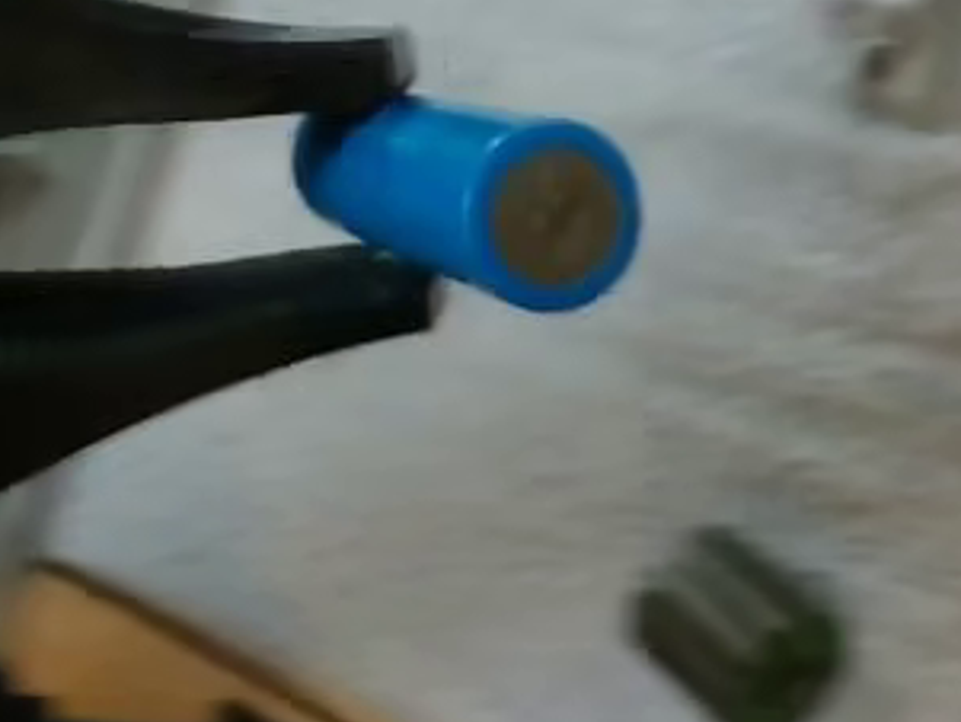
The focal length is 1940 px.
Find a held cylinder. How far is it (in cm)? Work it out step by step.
Position in the image: (477, 206)
Edges: (453, 280), (478, 112)
Size in the image = sqrt((478 - 453)^2 + (280 - 112)^2) = 170 px
Actual size ≈ 1.7 cm
Depth = focal length * actual size / size in the image = 1940 * 1.7 / 170 = 19.4 cm
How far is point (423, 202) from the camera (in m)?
0.199
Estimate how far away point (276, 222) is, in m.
0.672
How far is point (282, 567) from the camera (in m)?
0.634
